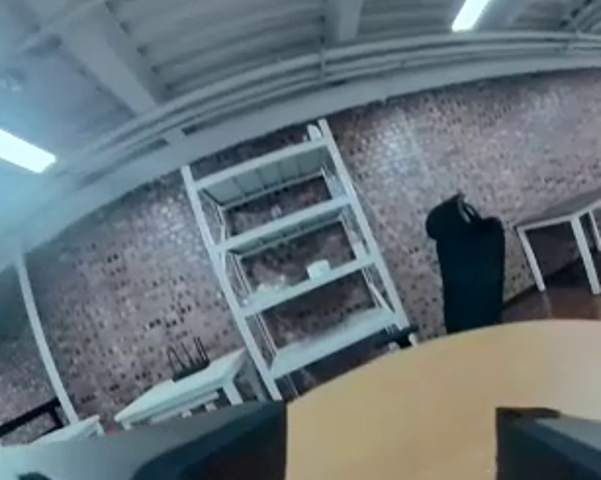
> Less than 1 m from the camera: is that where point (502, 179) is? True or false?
false
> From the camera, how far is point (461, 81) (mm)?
2664 mm
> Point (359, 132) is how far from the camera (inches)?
105.8 in
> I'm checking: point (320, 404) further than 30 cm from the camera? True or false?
true
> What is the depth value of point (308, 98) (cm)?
271.0 cm
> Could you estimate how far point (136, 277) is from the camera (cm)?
263.2 cm
